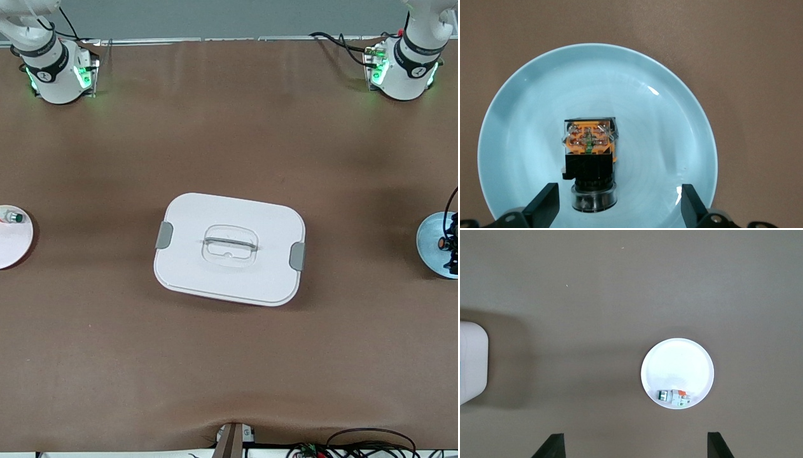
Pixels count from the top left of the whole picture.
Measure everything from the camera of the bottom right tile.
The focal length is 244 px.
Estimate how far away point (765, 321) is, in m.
0.61
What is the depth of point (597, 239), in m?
0.59
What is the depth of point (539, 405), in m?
0.65
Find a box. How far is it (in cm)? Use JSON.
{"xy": [466, 367], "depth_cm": 53.1}
